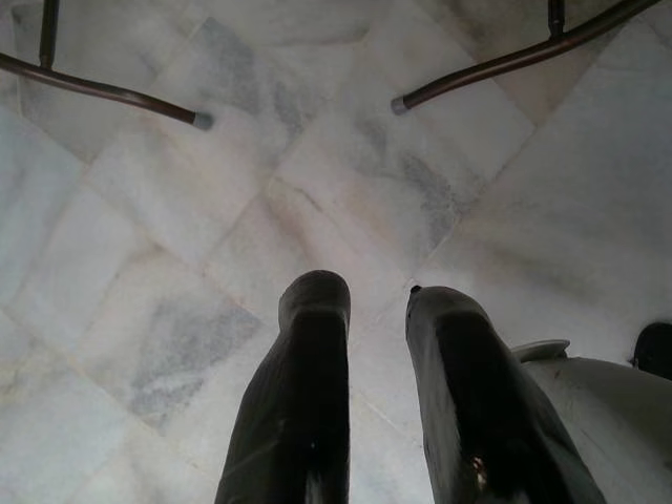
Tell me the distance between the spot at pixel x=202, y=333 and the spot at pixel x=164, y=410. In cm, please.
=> Roughly 14.1 cm.
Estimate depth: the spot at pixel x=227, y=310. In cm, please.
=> Roughly 68.9 cm.
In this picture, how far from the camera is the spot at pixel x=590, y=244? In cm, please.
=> Roughly 62.7 cm.
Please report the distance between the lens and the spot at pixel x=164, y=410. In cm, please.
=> Roughly 69.6 cm.
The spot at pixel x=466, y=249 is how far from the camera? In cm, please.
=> Roughly 64.9 cm.
